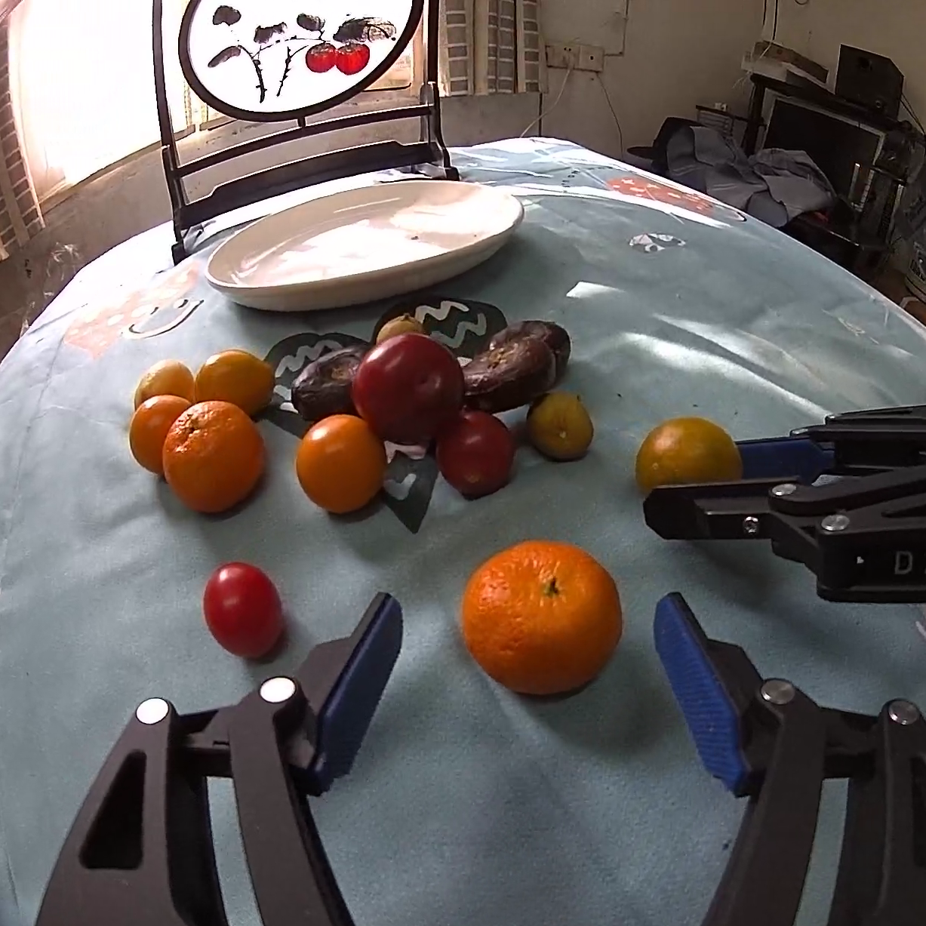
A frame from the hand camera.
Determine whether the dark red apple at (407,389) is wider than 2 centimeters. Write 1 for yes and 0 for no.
1

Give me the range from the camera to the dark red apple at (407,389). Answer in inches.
About 5.7 inches.

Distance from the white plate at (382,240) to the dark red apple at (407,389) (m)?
About 0.271 meters.

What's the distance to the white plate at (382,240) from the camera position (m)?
About 0.339 meters.

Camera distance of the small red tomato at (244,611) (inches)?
About 4.6 inches.

